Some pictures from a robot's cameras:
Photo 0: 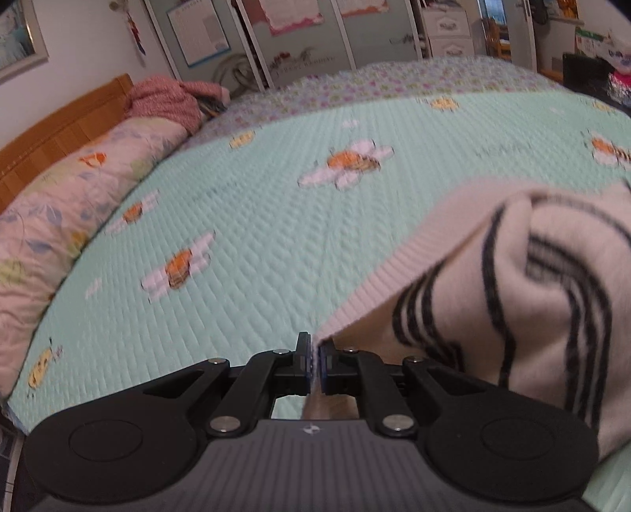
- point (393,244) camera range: 32.3 centimetres
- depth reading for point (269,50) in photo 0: 182.3 centimetres
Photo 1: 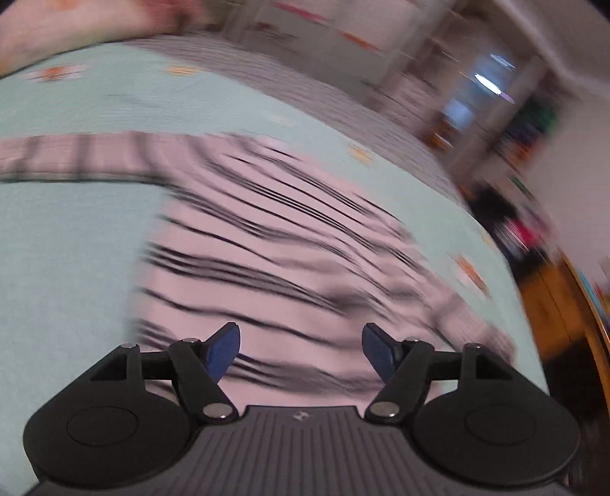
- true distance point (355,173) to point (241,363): 53.7 centimetres
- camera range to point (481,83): 201.6 centimetres
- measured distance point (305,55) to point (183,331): 230.9 centimetres
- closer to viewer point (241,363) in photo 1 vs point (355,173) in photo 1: point (241,363) in photo 1
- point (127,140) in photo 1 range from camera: 32.2 centimetres
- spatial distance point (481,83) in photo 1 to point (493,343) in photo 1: 291.6 centimetres
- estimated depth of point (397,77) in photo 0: 92.3 centimetres
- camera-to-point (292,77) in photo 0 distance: 199.1 centimetres
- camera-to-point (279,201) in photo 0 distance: 46.4 centimetres
